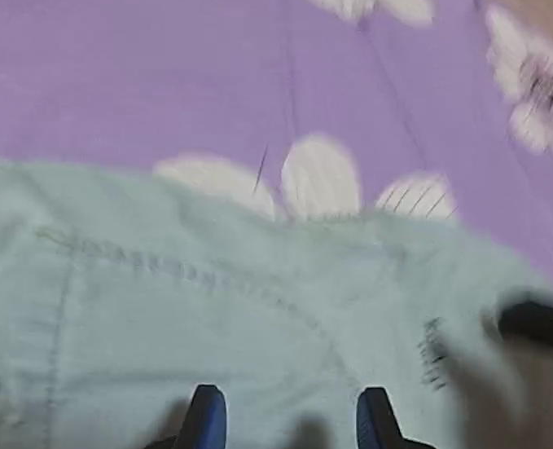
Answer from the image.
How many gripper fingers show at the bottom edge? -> Two
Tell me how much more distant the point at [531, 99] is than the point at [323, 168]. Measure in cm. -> about 25.1 centimetres
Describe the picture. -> A pale green garment with visible stitching lies on a purple sheet with white flowers, with dark gripper fingers at the bottom edge.
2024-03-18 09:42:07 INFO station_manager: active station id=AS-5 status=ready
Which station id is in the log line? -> AS-5
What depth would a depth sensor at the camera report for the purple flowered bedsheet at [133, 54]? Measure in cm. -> about 26.7 centimetres
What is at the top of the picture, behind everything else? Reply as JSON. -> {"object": "purple sheet with white flowers"}
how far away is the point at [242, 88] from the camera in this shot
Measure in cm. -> about 28.9 centimetres
